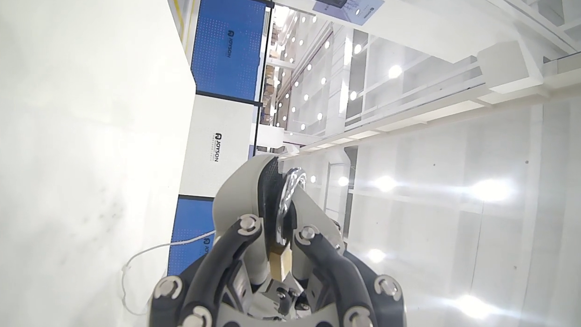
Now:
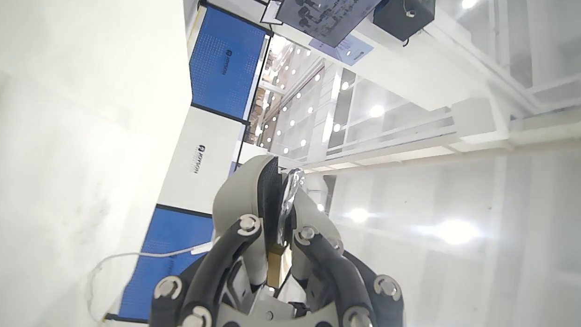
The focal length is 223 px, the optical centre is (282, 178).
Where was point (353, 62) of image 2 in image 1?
[363, 21]
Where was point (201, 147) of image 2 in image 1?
[217, 135]
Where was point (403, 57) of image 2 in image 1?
[418, 7]
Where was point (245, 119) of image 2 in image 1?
[256, 100]
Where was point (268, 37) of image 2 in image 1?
[269, 9]
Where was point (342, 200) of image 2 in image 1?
[366, 170]
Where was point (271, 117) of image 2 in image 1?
[283, 94]
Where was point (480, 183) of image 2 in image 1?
[514, 136]
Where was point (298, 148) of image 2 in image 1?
[315, 123]
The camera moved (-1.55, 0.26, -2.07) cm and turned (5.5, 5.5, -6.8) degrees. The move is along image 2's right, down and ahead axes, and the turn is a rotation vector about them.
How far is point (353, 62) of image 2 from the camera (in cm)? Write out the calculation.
In image 1: (363, 21)
Lens distortion: too large to triangulate
Estimated depth ≈ 364.5 cm
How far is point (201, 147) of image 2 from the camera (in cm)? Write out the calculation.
In image 1: (217, 135)
Lens distortion: small
Corrected for the turn = (217, 135) rotated by (-5.5, -5.5, 6.8) degrees = (199, 147)
Shift in x = 199 - 201 = -2 px, too small to triangulate
Estimated depth ≈ 314.4 cm
